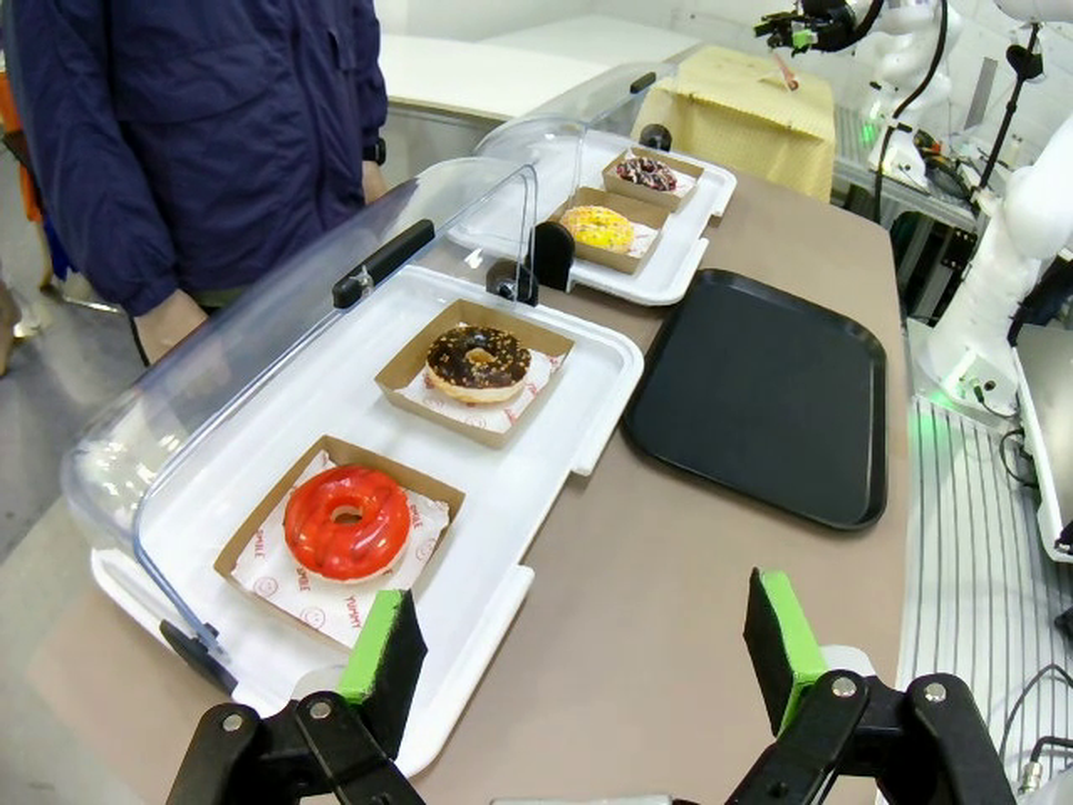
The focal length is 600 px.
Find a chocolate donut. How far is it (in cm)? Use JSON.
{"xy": [478, 364], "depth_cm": 53.3}
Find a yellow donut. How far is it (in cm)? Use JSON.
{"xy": [597, 227], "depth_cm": 73.8}
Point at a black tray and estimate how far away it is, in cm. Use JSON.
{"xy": [761, 393], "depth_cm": 59.9}
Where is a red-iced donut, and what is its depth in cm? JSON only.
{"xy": [337, 545], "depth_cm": 39.1}
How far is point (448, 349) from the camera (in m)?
0.54
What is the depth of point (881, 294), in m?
0.78
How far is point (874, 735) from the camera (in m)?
0.09
